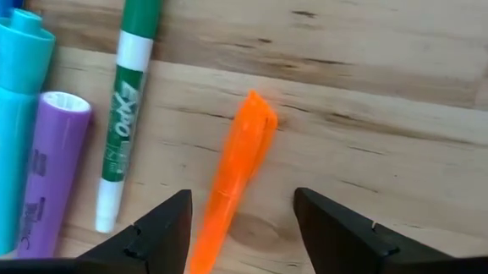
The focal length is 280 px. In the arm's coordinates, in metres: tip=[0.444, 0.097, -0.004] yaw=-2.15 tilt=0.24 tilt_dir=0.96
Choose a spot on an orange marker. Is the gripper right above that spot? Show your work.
Orange marker: at (230, 181)
Going straight down, the gripper lands at: (249, 193)
Offset right in the image ≈ -0.007 m
Offset up in the image ≈ 0.007 m
Image right, in the arm's axes = (cos(yaw), sin(yaw)) = (cos(-2.15), sin(-2.15)) = (-0.547, -0.837)
Image up, in the arm's axes = (-sin(yaw), cos(yaw)) = (0.837, -0.547)
Move = offset right * image right + offset up * image up = -0.007 * (-0.547, -0.837) + 0.007 * (0.837, -0.547) = (0.010, 0.002) m
Goal = tip + move = (0.444, 0.097) + (0.010, 0.002) = (0.454, 0.099) m
Length of the move = sqrt(0.010^2 + 0.002^2) = 0.010 m
Lined up (within 0.02 m)? 0.010 < 0.02, so yes
